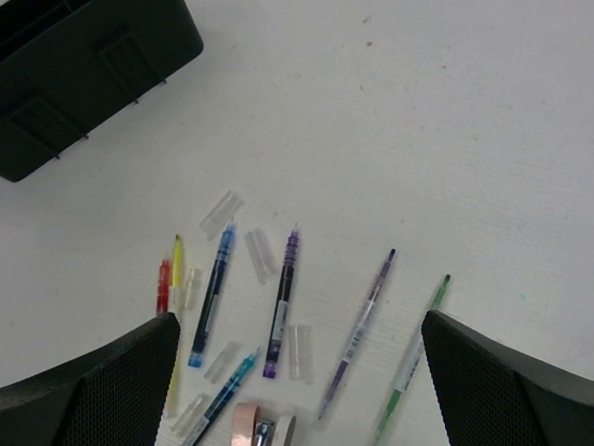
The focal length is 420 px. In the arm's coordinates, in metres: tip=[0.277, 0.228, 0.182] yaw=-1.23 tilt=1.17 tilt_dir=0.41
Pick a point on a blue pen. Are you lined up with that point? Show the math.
Blue pen: at (237, 377)
Spot straight below the gripper: (340, 353)
Offset right in the picture ≈ -0.076 m
Offset up in the picture ≈ -0.018 m
Picture right, in the arm's axes = (cos(yaw), sin(yaw)) = (cos(-1.23), sin(-1.23)) = (0.334, -0.942)
Picture up, in the arm's axes = (-sin(yaw), cos(yaw)) = (0.942, 0.334)
Move = offset right · picture right + offset up · picture up = -0.076 · (0.334, -0.942) + (-0.018) · (0.942, 0.334) = (-0.042, 0.066) m
New position = tip + move = (0.277, 0.228) + (-0.042, 0.066) = (0.235, 0.294) m
Length of the move = √((-0.042)² + 0.066²) = 0.078 m
Lined up (within 0.02 m)? 0.078 ≥ 0.02, so no
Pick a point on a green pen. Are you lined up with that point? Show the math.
Green pen: at (414, 353)
Spot straight below the gripper: (340, 353)
Offset right in the picture ≈ 0.054 m
Offset up in the picture ≈ 0.000 m
Picture right, in the arm's axes = (cos(yaw), sin(yaw)) = (cos(-1.23), sin(-1.23)) = (0.334, -0.942)
Picture up, in the arm's axes = (-sin(yaw), cos(yaw)) = (0.942, 0.334)
Move = offset right · picture right + offset up · picture up = 0.054 · (0.334, -0.942) + 0.000 · (0.942, 0.334) = (0.018, -0.051) m
New position = tip + move = (0.277, 0.228) + (0.018, -0.051) = (0.295, 0.177) m
Length of the move = √(0.018² + (-0.051)²) = 0.054 m
Lined up (within 0.02 m)? 0.054 ≥ 0.02, so no
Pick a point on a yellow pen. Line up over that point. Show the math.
Yellow pen: at (175, 281)
Spot straight below the gripper: (340, 353)
Offset right in the picture ≈ -0.132 m
Offset up in the picture ≈ 0.058 m
Picture right, in the arm's axes = (cos(yaw), sin(yaw)) = (cos(-1.23), sin(-1.23)) = (0.334, -0.942)
Picture up, in the arm's axes = (-sin(yaw), cos(yaw)) = (0.942, 0.334)
Move = offset right · picture right + offset up · picture up = -0.132 · (0.334, -0.942) + 0.058 · (0.942, 0.334) = (0.011, 0.144) m
New position = tip + move = (0.277, 0.228) + (0.011, 0.144) = (0.288, 0.372) m
Length of the move = √(0.011² + 0.144²) = 0.144 m
Lined up to begin with (within 0.02 m)? 0.144 ≥ 0.02, so no
